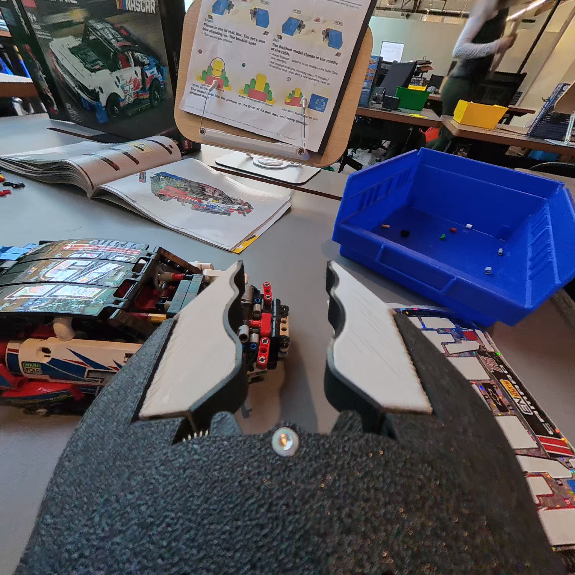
I need to know which of the surface at (1, 539) and the surface at (138, 134) is farther from the camera.
surface at (138, 134)
Give me the range from the camera to the surface at (568, 563). Use cm.
13.1
i need the depth for the surface at (527, 247)
Use cm.
30.4
